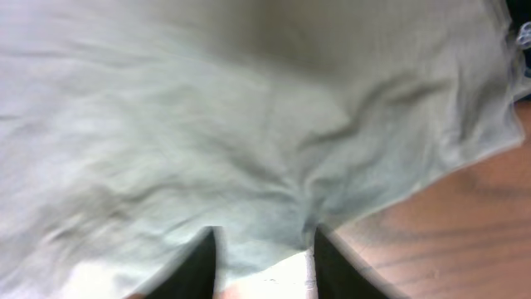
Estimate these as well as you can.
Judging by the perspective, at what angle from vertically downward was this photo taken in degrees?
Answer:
14°
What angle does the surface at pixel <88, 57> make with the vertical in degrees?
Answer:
89°
